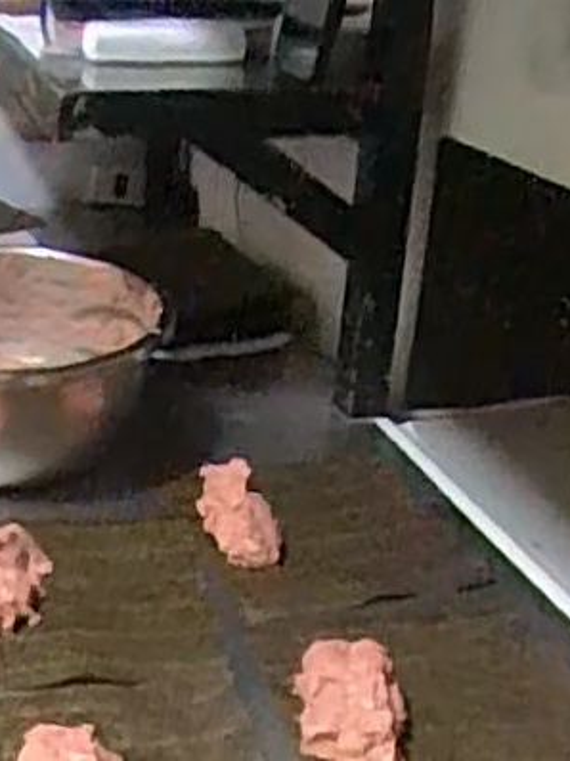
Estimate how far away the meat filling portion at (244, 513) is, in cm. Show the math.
Edge pixels: (213, 463), (259, 569)
Physical size ≈ 8.8 cm
Size in pixels = sqrt((259 - 213)^2 + (569 - 463)^2) = 116 px
Focal length ≈ 1200 px
Distance = focal length * physical size / size in pixels = 1200 * 8.8 / 116 = 91.0 cm
